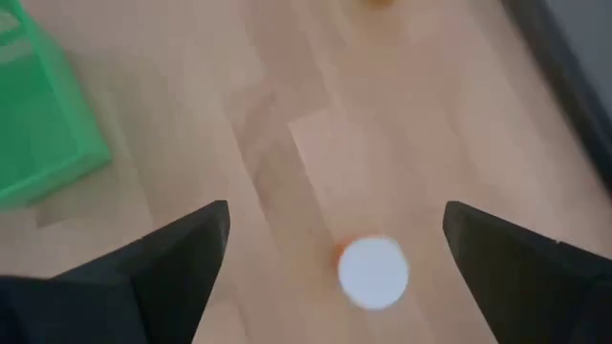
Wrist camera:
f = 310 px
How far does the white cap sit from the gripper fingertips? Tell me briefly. Estimated at 0.104 m.
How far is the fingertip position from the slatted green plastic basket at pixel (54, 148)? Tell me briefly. 0.293 m away.
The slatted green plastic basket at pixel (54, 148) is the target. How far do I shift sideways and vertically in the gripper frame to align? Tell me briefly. Go 0.238 m to the left and 0.021 m down.
